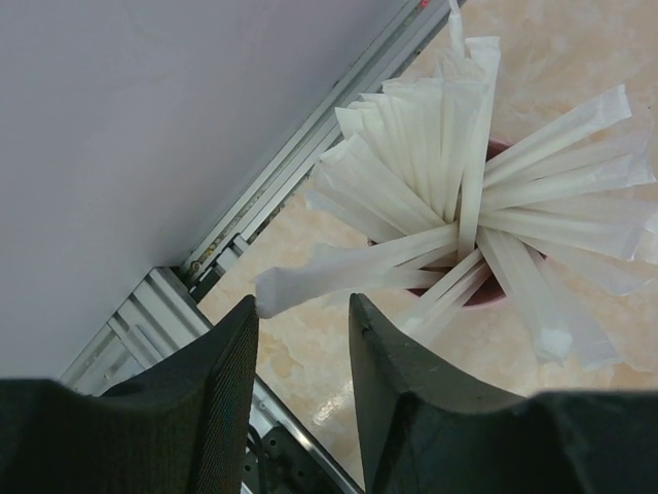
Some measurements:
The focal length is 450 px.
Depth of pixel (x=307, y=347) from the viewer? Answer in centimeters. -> Pixel (x=307, y=347) sits about 44.4 cm away.
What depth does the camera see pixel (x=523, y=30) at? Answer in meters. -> 0.400 m, roughly.
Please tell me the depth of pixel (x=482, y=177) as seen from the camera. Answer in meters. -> Close to 0.254 m.
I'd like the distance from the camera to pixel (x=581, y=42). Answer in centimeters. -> Roughly 39.0 cm.
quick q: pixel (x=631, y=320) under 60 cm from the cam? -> yes
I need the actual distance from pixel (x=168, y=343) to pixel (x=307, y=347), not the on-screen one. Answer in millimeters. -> About 158 mm, straight-line.
